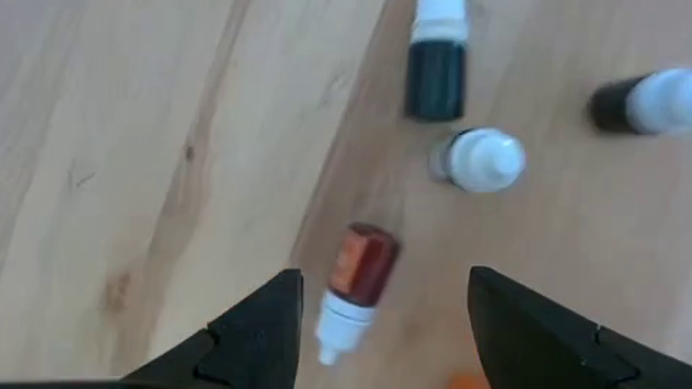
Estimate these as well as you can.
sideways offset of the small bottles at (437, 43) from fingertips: 0.8 inches to the right
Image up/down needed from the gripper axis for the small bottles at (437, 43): Up
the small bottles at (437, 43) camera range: 5.6 inches
